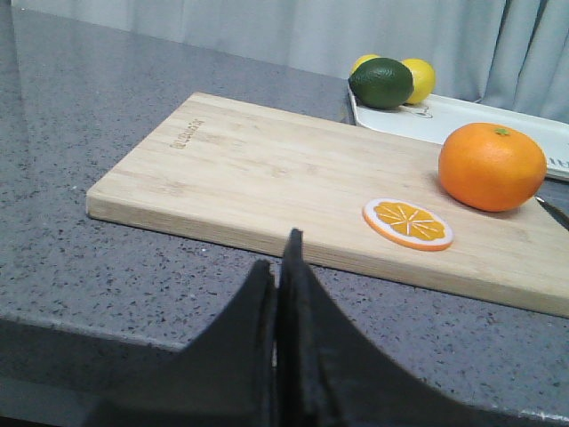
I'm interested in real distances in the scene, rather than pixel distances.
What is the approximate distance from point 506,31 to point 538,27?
0.180 ft

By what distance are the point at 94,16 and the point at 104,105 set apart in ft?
1.36

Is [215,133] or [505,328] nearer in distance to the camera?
[505,328]

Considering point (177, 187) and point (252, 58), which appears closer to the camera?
point (177, 187)

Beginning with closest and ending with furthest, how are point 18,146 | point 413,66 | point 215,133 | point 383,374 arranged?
point 383,374 < point 18,146 < point 215,133 < point 413,66

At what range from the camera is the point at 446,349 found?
0.714 ft

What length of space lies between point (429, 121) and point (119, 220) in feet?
1.54

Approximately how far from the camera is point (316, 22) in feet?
2.38

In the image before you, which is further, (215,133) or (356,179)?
(215,133)

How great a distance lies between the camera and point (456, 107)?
698 millimetres

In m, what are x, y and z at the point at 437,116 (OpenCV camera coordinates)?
(0.222, -0.113, 0.637)

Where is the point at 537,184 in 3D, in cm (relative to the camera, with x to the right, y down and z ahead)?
(18.3, -0.7, 31.9)

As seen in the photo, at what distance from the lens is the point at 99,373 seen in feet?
0.62

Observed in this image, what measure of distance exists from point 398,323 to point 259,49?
2.033 feet

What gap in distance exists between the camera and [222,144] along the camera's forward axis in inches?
13.69

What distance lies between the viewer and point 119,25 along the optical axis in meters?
0.75

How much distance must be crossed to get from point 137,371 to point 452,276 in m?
0.17

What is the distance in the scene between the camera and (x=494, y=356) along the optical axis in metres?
0.22

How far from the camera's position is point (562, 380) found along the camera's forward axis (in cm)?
21.4

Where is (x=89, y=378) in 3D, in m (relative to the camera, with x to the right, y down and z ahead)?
(-0.085, 0.080, 0.191)

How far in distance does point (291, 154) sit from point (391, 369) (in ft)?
0.97

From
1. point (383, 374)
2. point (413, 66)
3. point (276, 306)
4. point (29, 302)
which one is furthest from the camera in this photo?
point (413, 66)

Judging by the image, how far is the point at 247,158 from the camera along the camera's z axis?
1.094 feet
